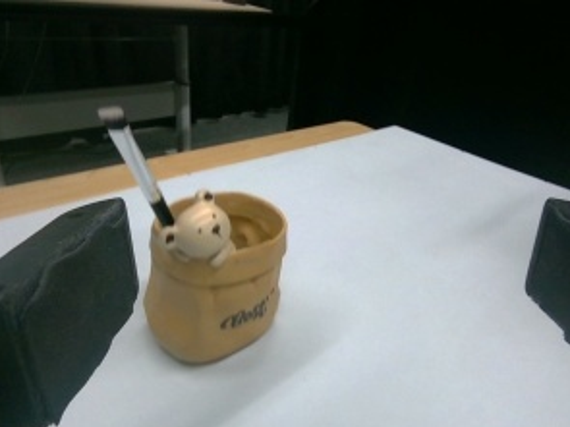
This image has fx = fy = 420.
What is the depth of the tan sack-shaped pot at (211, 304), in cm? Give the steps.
Real size ≈ 7.3 cm
Opposite edges: (151, 271), (277, 285)
Size in pixels = sqrt((277 - 151)^2 + (285 - 271)^2) = 127 px
Depth = focal length * real size / size in pixels = 420 * 7.3 / 127 = 24.1 cm
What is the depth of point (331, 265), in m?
0.355
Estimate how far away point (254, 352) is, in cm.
26.5
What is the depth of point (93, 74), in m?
1.787
